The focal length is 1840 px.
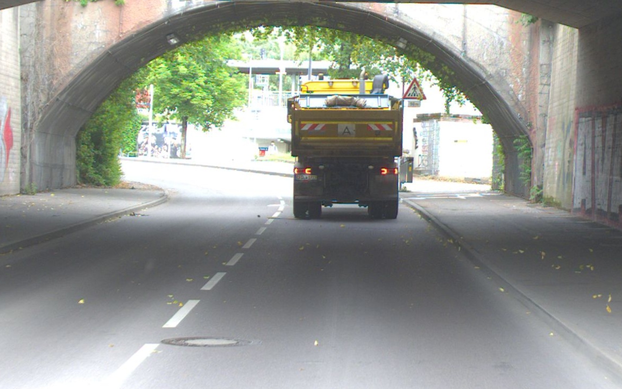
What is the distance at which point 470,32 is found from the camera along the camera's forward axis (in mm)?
51228

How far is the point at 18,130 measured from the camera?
47.9 metres

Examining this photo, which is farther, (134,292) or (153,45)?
(153,45)

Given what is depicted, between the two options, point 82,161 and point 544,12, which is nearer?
point 544,12

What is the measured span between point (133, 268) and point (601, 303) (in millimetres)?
8012

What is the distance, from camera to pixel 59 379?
42.8ft

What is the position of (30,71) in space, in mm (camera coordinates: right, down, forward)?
(-7567, -3290, 49915)

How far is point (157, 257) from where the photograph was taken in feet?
89.6

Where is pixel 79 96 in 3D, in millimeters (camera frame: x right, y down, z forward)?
(-6539, -2759, 52334)

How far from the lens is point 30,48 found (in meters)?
50.0

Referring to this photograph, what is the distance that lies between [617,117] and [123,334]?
23803 mm

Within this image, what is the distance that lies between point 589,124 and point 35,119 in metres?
15.4

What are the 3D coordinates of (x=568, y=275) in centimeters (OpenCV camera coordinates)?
(327, 102, 2337)

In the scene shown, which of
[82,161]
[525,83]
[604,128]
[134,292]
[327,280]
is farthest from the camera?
[82,161]

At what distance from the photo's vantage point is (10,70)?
46.8 metres

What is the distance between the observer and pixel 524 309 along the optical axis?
19585 millimetres

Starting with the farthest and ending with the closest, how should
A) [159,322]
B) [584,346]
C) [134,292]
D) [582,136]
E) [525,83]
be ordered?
[525,83]
[582,136]
[134,292]
[159,322]
[584,346]

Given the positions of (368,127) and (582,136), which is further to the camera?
(582,136)

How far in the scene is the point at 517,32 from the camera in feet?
168

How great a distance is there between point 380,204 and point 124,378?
2983 centimetres

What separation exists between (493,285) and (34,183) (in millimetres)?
28775

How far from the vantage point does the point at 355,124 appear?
41781mm

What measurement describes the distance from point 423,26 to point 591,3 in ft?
49.5
